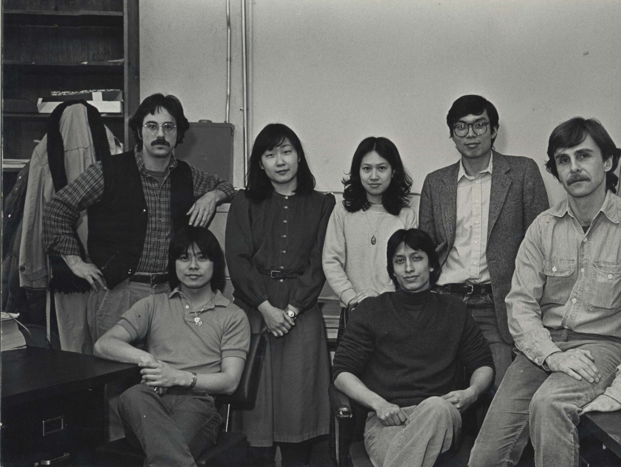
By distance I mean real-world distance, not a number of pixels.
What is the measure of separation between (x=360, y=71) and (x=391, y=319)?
4.05 ft

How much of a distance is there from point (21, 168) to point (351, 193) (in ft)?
4.43

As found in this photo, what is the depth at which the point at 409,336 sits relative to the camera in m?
2.20

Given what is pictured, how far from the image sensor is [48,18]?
2.60 metres

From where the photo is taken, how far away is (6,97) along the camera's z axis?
83.3 inches

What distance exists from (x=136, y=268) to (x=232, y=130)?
2.58 ft

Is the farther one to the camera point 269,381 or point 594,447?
point 269,381

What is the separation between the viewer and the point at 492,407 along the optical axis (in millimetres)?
2037

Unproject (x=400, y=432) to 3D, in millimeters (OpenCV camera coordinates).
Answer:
(290, 644, 1929)

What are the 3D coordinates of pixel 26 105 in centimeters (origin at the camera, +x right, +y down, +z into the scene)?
(-114, -52, 240)

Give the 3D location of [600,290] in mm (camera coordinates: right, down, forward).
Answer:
(1005, 197, 2072)

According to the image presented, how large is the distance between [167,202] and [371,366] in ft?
3.70

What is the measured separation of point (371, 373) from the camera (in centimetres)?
220

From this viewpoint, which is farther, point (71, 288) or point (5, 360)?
point (71, 288)

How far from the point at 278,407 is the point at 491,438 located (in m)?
0.92

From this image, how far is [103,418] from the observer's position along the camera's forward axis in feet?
6.48

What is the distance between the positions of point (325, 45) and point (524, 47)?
89cm

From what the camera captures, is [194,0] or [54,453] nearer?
[54,453]

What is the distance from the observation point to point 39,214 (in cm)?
261

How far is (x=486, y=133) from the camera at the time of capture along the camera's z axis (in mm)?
2543

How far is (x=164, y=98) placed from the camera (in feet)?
8.75
